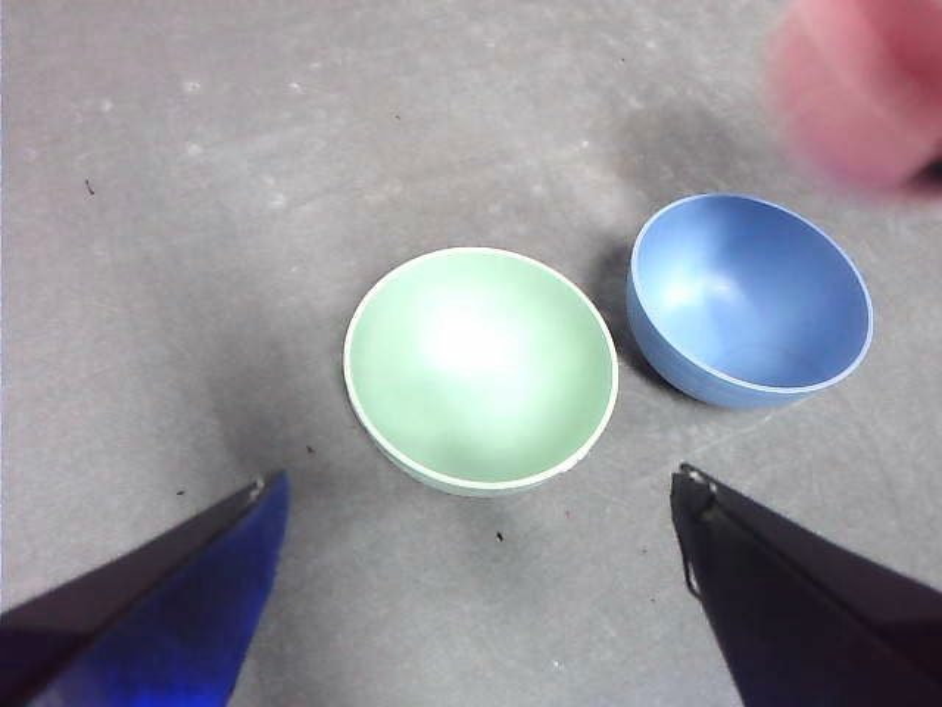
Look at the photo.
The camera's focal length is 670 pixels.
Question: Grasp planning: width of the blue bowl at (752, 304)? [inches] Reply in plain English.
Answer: That'd be about 5.7 in.

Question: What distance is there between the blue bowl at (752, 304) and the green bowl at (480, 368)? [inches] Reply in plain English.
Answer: About 7.9 in.

